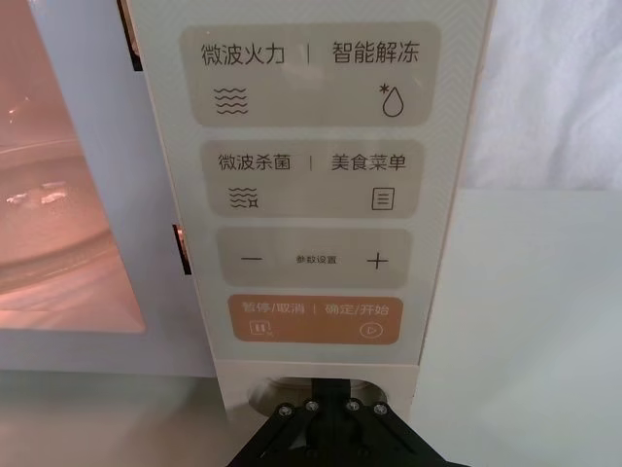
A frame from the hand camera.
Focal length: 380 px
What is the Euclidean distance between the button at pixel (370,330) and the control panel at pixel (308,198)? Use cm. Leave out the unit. 5.5
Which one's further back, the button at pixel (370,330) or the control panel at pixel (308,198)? button
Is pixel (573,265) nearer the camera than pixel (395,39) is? no
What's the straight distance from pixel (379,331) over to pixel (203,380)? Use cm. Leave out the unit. 12.3
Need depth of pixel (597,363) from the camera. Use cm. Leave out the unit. 22.0
